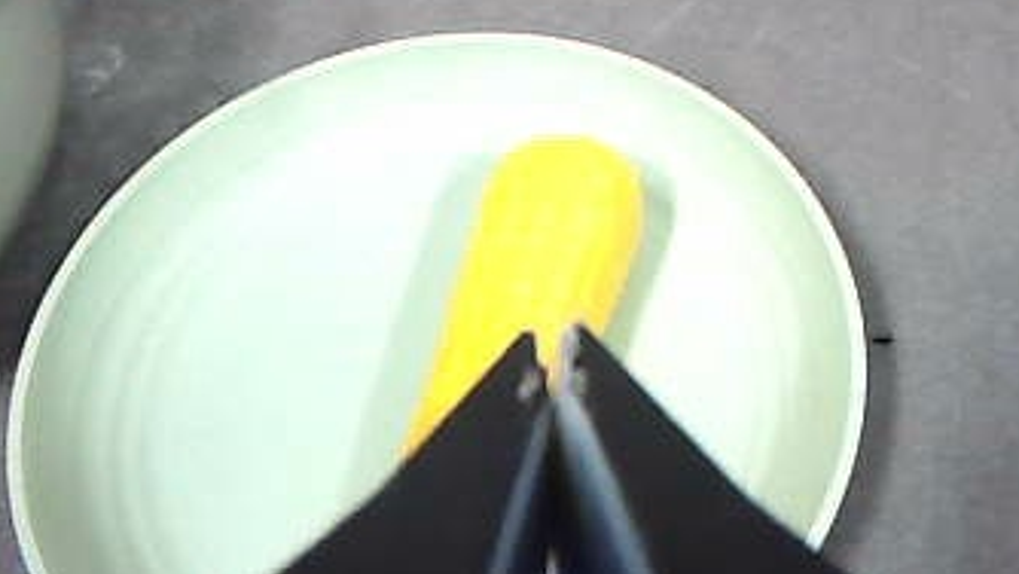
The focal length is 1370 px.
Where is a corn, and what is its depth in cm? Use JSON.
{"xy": [547, 257], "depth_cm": 32.1}
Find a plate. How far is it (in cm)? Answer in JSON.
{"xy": [230, 346], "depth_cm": 35.4}
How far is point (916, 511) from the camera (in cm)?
31.5
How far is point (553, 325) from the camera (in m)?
0.311
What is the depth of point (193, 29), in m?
0.440
